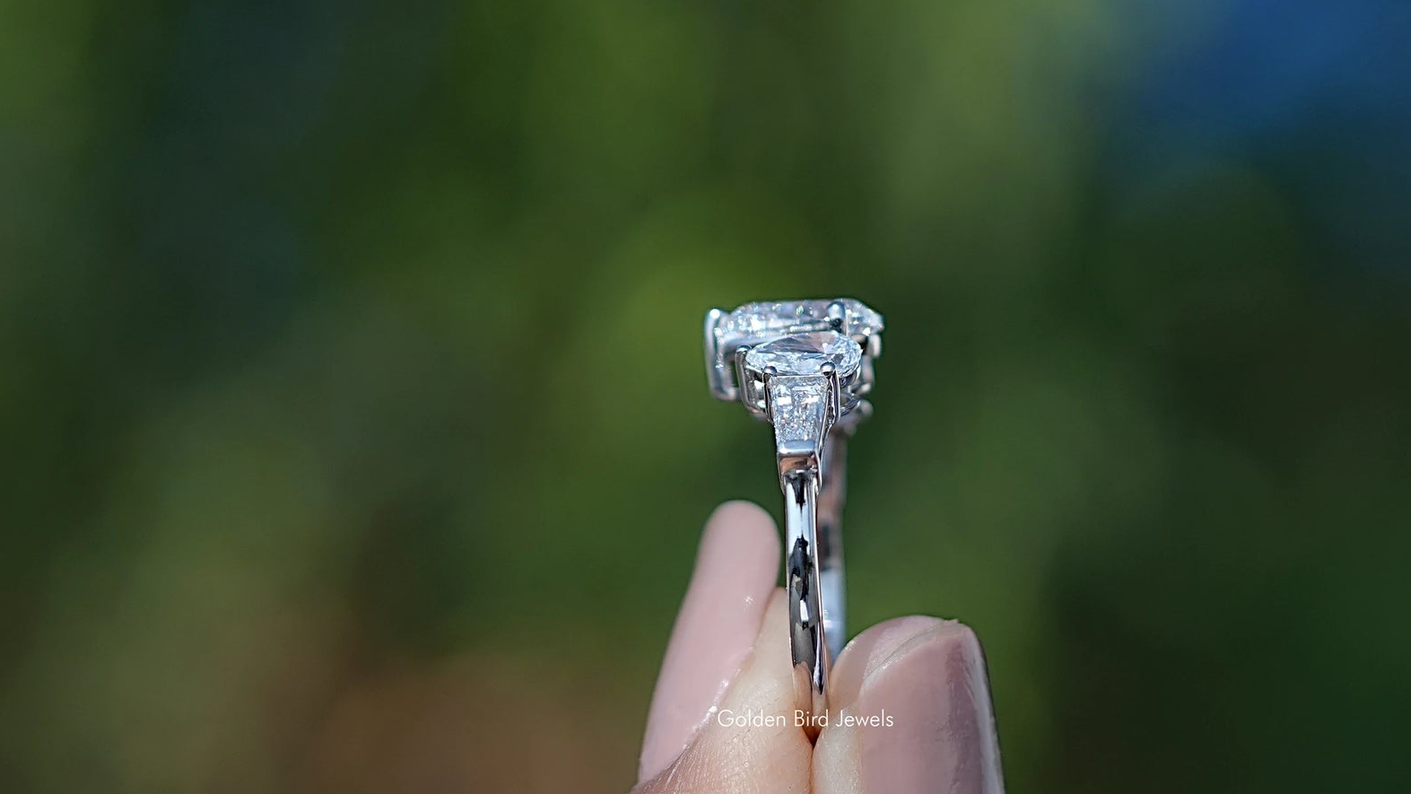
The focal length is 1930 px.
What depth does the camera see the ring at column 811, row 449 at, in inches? 3.9 in
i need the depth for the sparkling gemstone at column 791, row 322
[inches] 4.2 in
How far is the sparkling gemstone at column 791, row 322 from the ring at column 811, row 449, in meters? 0.010 m
